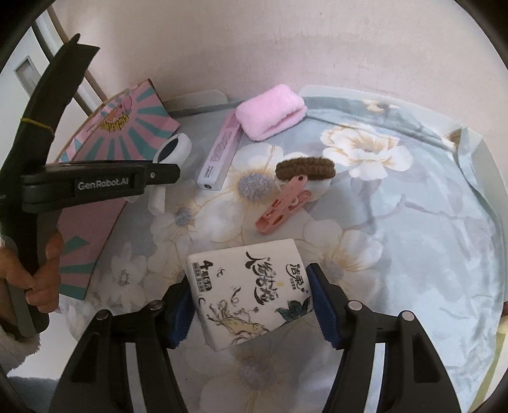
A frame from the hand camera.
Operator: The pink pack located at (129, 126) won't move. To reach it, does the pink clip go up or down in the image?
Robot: up
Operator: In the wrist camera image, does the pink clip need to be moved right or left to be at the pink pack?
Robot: left
